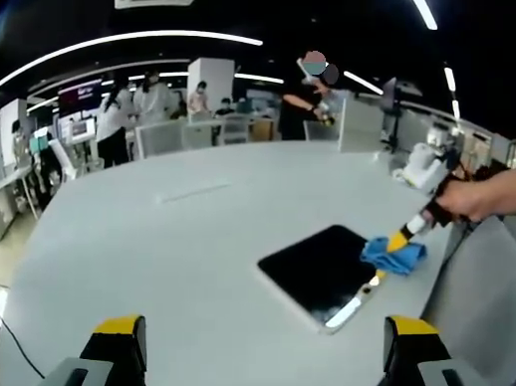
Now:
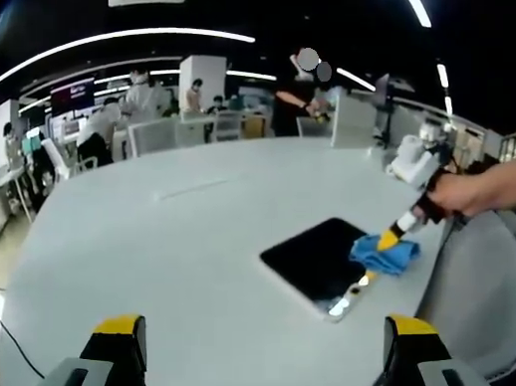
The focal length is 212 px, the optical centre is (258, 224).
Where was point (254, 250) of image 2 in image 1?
[253, 257]
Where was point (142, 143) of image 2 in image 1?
[149, 145]
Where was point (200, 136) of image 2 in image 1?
[207, 139]
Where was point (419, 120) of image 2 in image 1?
[427, 124]
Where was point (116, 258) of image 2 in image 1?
[116, 260]
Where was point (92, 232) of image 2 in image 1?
[94, 234]
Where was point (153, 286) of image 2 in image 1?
[151, 290]
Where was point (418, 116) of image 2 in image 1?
[426, 120]
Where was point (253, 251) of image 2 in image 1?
[252, 258]
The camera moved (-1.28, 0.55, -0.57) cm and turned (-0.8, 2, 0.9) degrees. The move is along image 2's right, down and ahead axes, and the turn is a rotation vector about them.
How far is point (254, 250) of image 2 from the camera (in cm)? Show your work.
Match in image 1: (253, 257)
Lens distortion: small
Without the rotation = (253, 257) rotated by (0.8, -2, -0.9) degrees = (246, 254)
Parallax in x = 246 - 254 = -8 px, too small to triangulate
Depth ≈ 36.1 cm
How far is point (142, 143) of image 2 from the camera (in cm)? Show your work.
Match in image 1: (149, 145)
Lens distortion: too large to triangulate
Depth ≈ 153.7 cm
